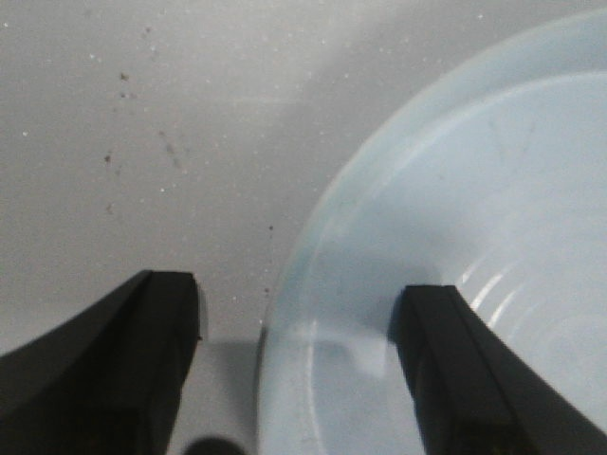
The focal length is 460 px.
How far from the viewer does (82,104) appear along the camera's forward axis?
11.5 centimetres

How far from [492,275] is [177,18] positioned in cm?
10.6

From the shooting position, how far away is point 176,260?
0.122 m

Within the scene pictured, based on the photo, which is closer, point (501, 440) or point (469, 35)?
point (501, 440)

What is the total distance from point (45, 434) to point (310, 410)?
0.266 feet

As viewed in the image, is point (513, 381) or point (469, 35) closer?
point (513, 381)

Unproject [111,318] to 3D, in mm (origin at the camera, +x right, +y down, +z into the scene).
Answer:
(-36, 21, 88)

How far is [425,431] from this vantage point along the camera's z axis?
0.296 feet

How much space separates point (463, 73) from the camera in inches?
4.71

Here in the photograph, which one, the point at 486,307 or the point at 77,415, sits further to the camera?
the point at 486,307

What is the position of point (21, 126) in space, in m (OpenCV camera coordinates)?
(-0.069, -0.020, 0.115)

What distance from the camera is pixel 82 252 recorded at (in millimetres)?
121

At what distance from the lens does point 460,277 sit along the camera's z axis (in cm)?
12.8

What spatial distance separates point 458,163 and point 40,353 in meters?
0.102

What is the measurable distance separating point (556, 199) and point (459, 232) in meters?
0.028

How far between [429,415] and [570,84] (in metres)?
0.091

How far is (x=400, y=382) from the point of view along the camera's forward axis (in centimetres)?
13.2

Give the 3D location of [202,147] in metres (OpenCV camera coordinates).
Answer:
(-0.026, -0.015, 0.118)

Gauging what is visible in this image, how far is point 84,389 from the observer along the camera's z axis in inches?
2.91

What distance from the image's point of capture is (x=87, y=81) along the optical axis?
4.49 inches

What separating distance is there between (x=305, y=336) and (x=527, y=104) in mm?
85
